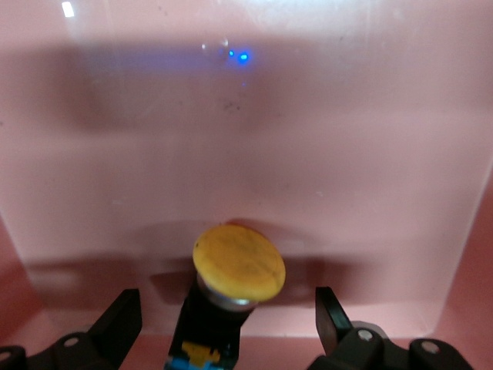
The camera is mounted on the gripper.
i need the depth for the button located at (238,267)
(Unit: metres)
0.113 metres.
What's the grasp width for the button located at (238,267)? (Unit: metres)
0.039 metres.
